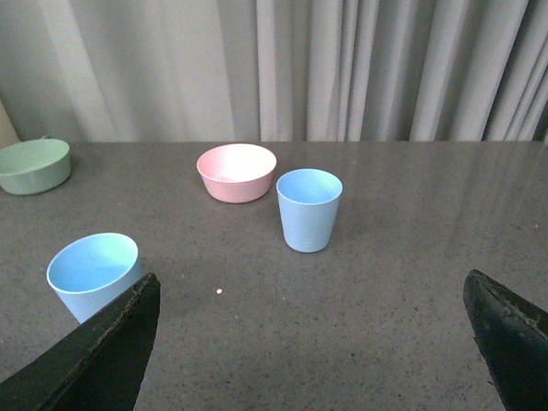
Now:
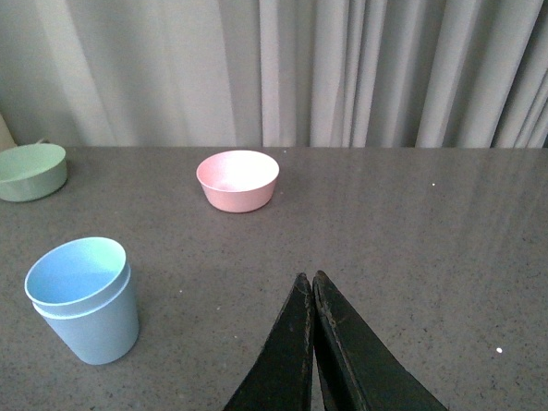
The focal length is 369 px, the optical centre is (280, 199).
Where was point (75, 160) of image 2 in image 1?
[78, 155]
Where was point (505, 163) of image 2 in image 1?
[495, 155]
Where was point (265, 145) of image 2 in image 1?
[263, 139]
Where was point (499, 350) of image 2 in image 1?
hidden
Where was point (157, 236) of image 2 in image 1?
[159, 226]
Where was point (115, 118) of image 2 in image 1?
[117, 114]
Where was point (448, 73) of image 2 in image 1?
[440, 68]
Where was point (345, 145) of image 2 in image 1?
[340, 139]
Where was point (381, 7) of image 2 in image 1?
[373, 5]
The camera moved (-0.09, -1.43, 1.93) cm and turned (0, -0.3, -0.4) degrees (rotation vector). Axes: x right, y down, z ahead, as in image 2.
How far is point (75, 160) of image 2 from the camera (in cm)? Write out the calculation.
Match in image 1: (78, 155)
Lens distortion: small
Corrected for the turn = (78, 155) rotated by (0, 0.3, 0.4) degrees = (81, 154)
Disparity in x = 81 - 75 = 6 px, too small to triangulate
Depth by eye: about 67.4 cm
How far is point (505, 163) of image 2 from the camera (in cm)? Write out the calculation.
Match in image 1: (495, 155)
Lens distortion: small
Corrected for the turn = (495, 155) rotated by (0, 0.3, 0.4) degrees = (498, 156)
Disparity in x = 498 - 505 = -7 px, too small to triangulate
Depth by eye: about 67.4 cm
